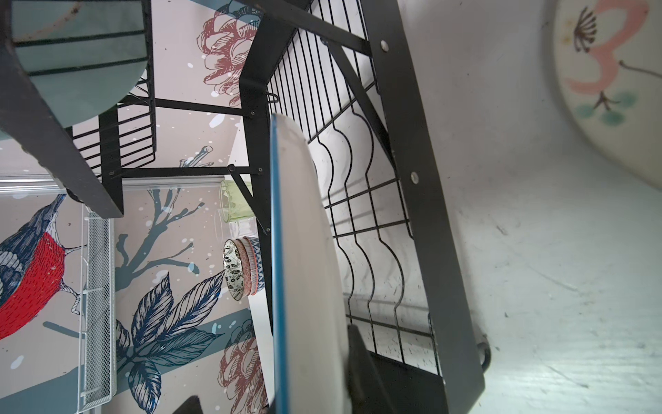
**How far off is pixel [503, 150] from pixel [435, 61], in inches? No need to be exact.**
4

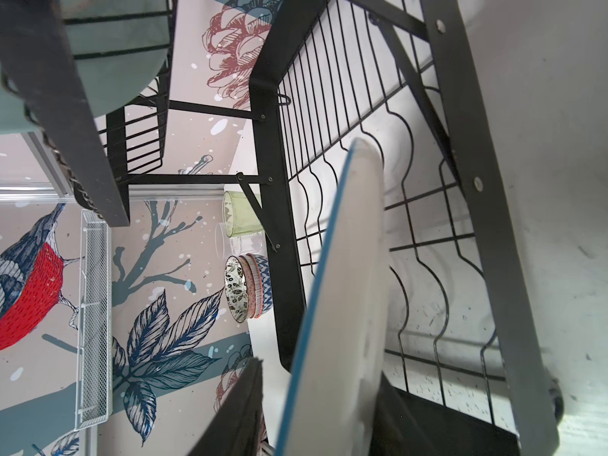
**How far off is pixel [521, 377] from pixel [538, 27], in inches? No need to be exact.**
8

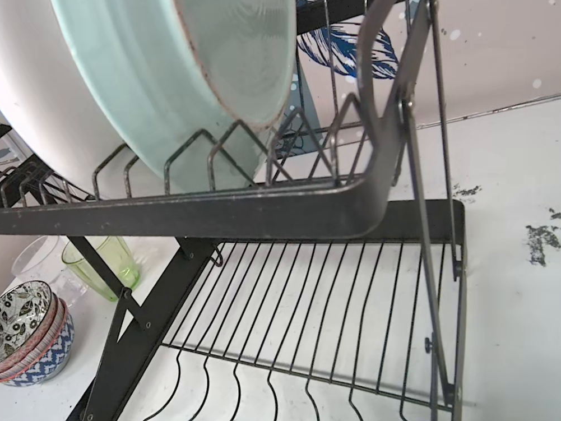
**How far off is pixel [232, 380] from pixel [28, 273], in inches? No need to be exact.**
14

